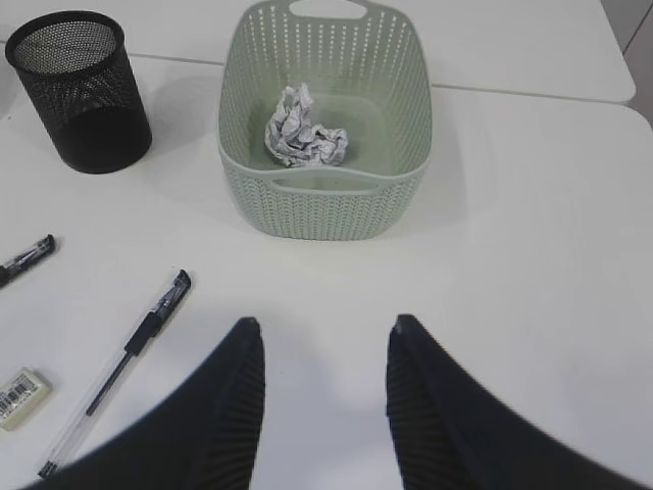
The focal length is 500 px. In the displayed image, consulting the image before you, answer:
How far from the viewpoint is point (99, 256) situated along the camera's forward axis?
0.383 meters

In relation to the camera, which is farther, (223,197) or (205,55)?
(205,55)

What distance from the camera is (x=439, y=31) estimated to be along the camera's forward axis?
581 millimetres

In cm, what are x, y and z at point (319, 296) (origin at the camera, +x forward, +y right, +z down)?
(37.1, -0.6, 5.3)

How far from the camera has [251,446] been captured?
10.1 centimetres

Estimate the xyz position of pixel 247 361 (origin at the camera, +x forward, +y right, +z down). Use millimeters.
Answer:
(95, -15, 26)

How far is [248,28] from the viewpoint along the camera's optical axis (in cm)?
42.9

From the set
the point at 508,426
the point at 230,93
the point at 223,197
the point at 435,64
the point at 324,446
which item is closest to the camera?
the point at 508,426

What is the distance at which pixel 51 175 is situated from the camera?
429mm

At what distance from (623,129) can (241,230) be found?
382 millimetres

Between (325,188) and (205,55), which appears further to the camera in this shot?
(205,55)

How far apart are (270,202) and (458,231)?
162 mm

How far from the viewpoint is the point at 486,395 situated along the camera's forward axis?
0.272 ft

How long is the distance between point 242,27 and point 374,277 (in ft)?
0.766

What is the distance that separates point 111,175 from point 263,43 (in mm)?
178

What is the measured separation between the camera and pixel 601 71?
1.794ft

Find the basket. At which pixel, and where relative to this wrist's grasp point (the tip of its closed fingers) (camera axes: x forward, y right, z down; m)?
(323, 210), offset (0.229, -0.002, -0.036)

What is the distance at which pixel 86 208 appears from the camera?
41.0 centimetres
